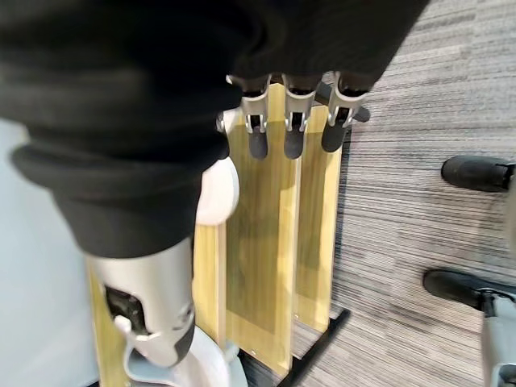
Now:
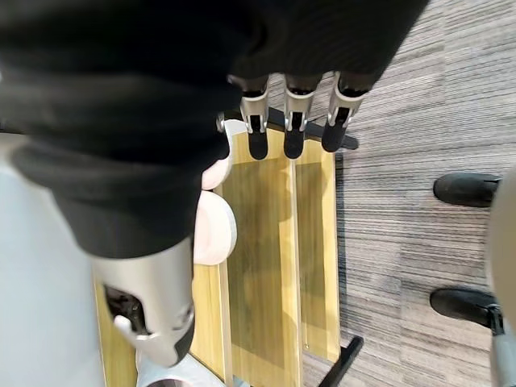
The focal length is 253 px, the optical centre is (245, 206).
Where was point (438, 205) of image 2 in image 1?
[444, 186]
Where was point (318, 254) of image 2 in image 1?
[315, 228]
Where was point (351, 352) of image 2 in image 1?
[338, 324]
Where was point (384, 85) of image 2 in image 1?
[405, 52]
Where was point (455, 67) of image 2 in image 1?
[484, 39]
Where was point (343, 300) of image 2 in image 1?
[335, 274]
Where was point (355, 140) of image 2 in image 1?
[366, 112]
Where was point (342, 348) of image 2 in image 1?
[330, 319]
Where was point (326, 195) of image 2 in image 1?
[331, 168]
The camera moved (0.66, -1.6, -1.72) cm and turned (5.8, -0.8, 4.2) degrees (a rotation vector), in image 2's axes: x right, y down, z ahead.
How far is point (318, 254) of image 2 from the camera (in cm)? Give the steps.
Same point in image 1: (315, 228)
Lens distortion: small
With the camera's turn undone = (315, 228) rotated by (-5.8, 0.8, -4.2) degrees = (322, 249)
Disparity in y = 249 − 254 = -5 px, too small to triangulate
Depth by eye ≈ 62.3 cm
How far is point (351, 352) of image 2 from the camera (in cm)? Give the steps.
Same point in image 1: (338, 324)
Lens distortion: small
With the camera's turn undone = (338, 324) rotated by (-5.8, 0.8, -4.2) degrees = (357, 350)
Disparity in x = 357 − 351 = 6 px, too small to triangulate
Depth by eye ≈ 62.0 cm
